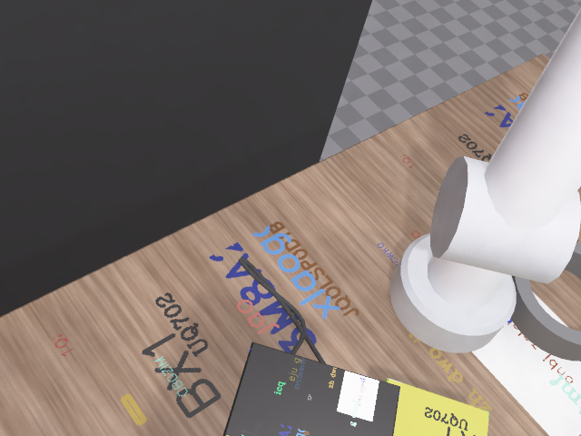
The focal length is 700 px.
Can you tell me whether pixel column 578, row 219 or pixel column 539, row 395 is closer to the camera?
Answer: Pixel column 578, row 219.
distance from pixel column 442, row 383 to pixel column 525, row 39?
Answer: 169.7 centimetres.
Checking: how far is pixel column 578, row 219 from pixel column 56, row 89?
Answer: 51.9 centimetres.
Out of pixel column 565, row 230 and pixel column 525, row 39, which one is the farther away?
Answer: Pixel column 525, row 39.
Along the viewing direction, how far away is pixel column 56, row 89?
Answer: 71.0 centimetres.
How far is pixel column 539, row 395 from pixel column 285, row 305?
Answer: 19.7 centimetres.
What's the range from the camera to pixel column 285, row 305?
Answer: 50.2 centimetres.
